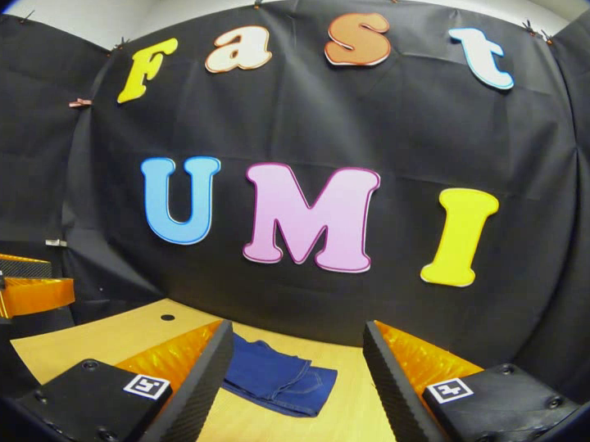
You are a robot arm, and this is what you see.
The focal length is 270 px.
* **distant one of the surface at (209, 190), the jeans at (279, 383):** The surface at (209, 190).
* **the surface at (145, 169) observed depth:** 820 millimeters.
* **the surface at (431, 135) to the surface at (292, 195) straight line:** 432 millimeters.
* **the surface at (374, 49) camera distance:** 624 millimeters.
